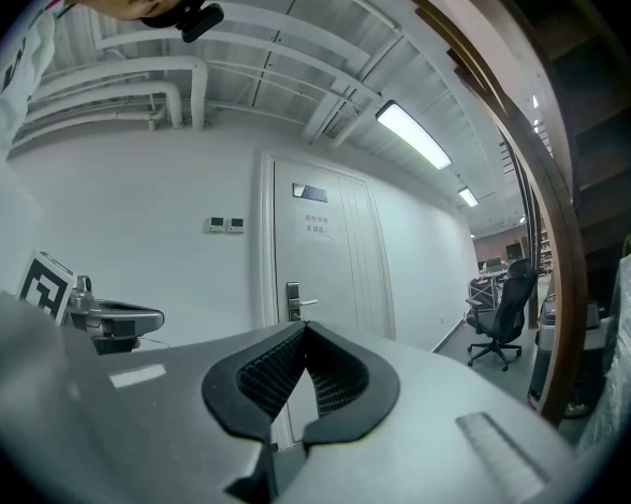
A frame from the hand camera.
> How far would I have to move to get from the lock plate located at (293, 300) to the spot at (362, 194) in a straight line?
108.2cm.
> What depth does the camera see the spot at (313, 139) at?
119.7cm.
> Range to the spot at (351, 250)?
118.8cm.
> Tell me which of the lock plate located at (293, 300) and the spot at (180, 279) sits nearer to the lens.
The spot at (180, 279).
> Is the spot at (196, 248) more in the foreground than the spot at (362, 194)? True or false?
True.
